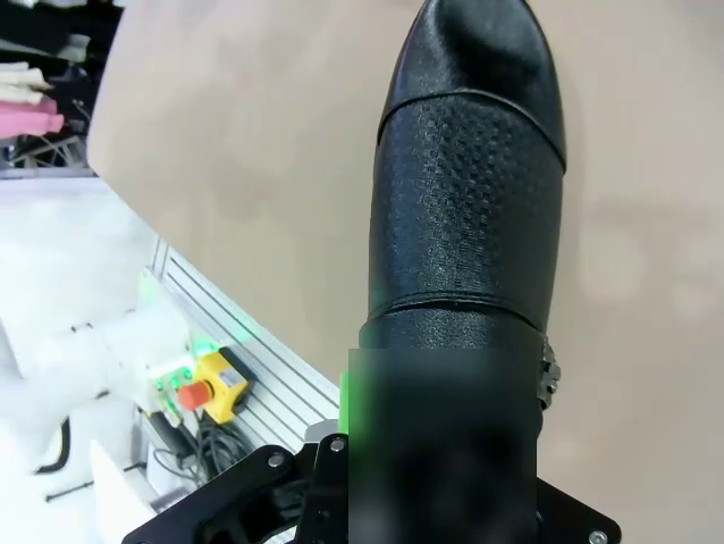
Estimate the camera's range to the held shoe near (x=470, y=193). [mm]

122 millimetres

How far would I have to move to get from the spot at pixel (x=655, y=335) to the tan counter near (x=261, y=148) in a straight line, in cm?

32.9 centimetres

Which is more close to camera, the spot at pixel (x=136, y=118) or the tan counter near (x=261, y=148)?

the tan counter near (x=261, y=148)

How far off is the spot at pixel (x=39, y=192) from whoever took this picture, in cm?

124.3 centimetres

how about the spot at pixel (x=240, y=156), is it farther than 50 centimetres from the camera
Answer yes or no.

no

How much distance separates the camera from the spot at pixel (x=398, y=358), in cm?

11.2 centimetres

